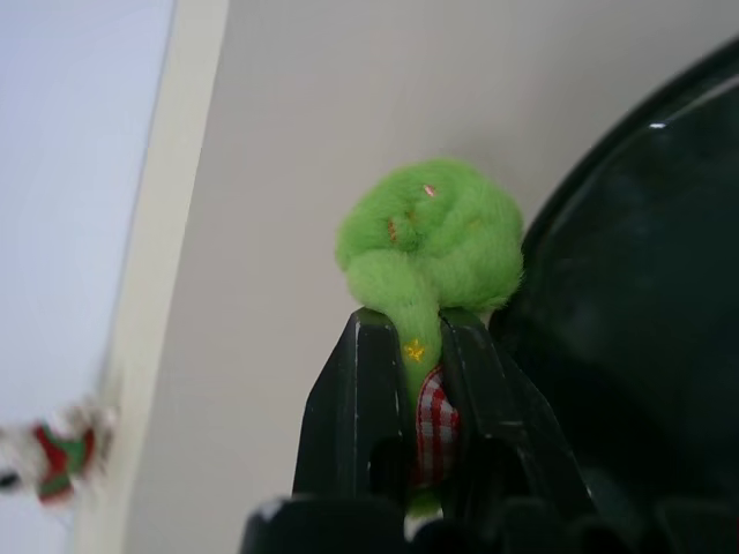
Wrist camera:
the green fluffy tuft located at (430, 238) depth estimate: 10.2 centimeters
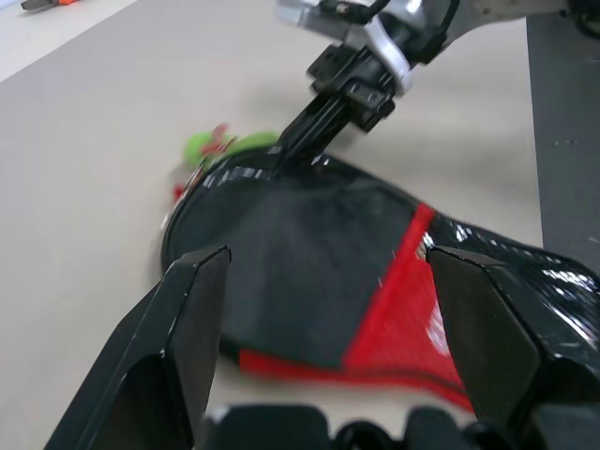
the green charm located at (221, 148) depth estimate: 31.8 centimeters
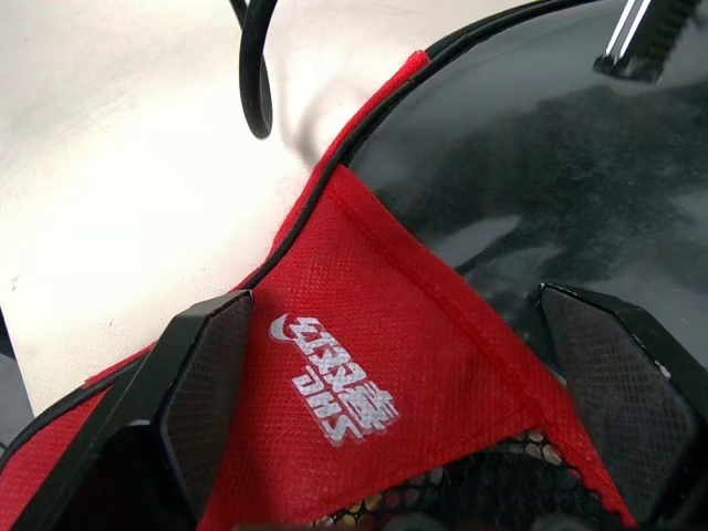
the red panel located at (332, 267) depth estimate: 10.9 centimeters
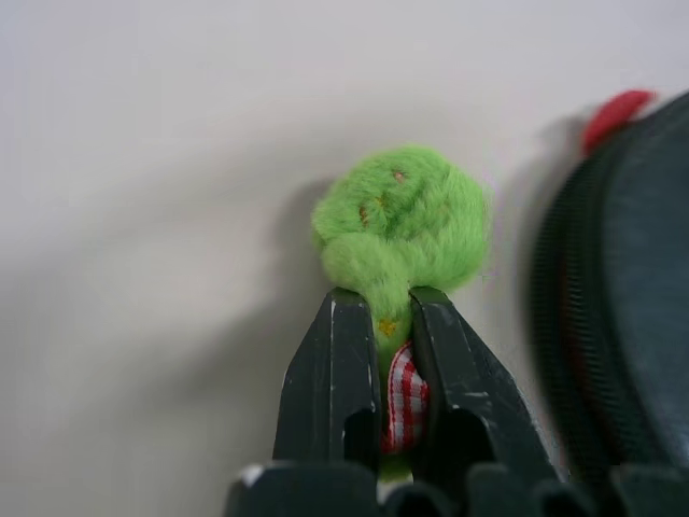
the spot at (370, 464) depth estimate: 6.5 centimeters
